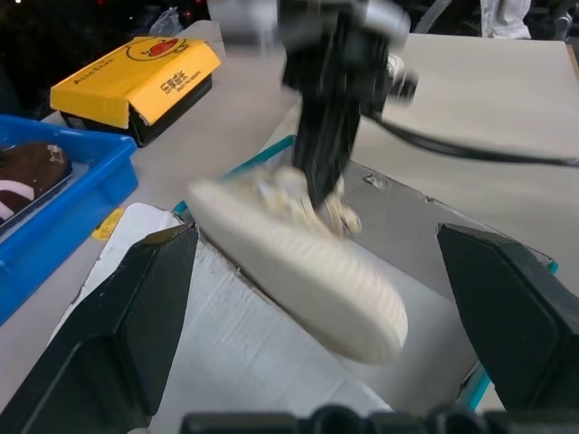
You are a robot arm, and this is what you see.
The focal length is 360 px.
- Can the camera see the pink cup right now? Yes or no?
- no
- Compute the depth of point [393, 380] in camera coordinates. Use mm. Roughly is fine.
- about 240 mm
